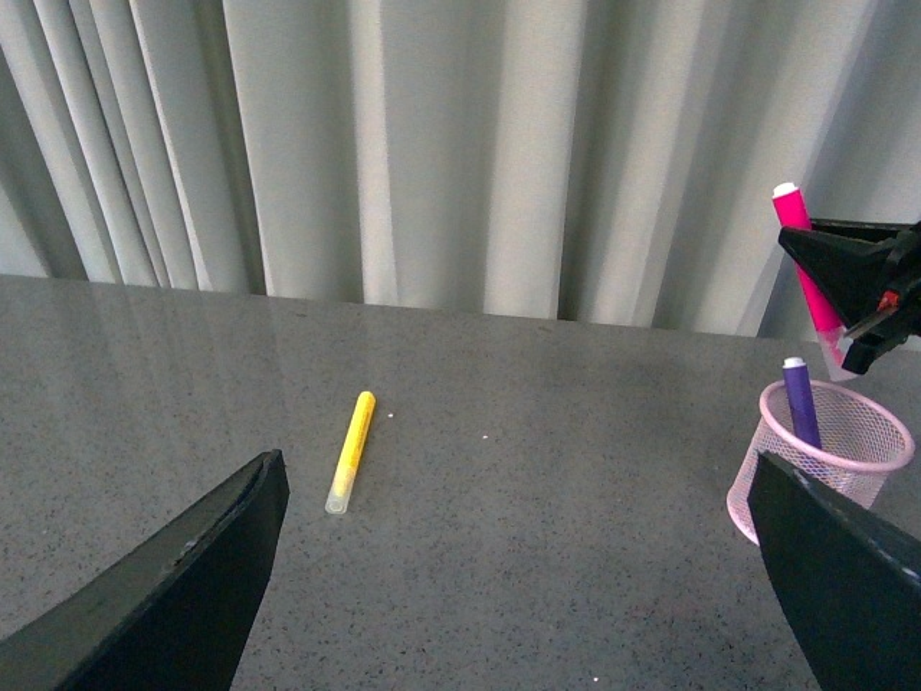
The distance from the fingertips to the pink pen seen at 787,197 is 29.9 cm.
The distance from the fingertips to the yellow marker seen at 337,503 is 34.1 cm.
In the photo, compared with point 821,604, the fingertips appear higher.
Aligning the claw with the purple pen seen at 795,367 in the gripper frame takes 22.1 cm to the right and 13.4 cm down.
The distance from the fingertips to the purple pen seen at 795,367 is 36.4 cm.
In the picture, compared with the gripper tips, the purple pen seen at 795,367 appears higher.
